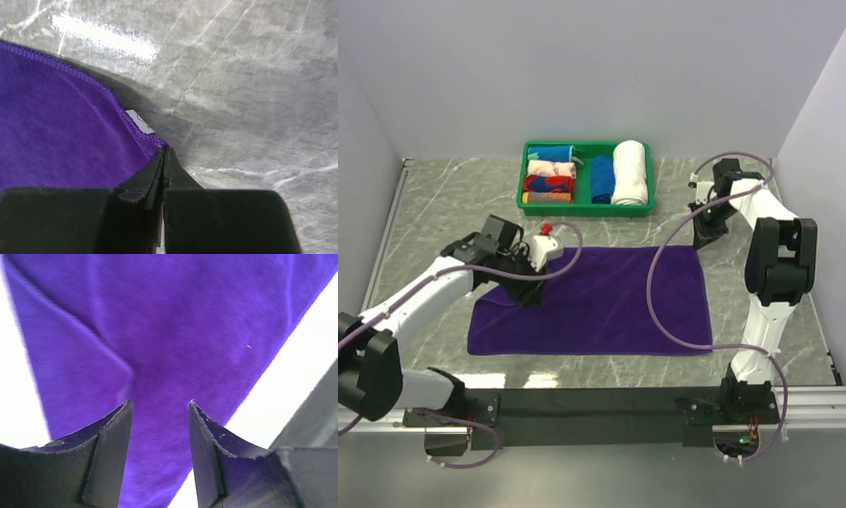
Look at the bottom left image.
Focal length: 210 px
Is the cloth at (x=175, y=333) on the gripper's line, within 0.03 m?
yes
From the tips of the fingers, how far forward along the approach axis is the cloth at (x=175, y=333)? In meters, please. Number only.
0.098
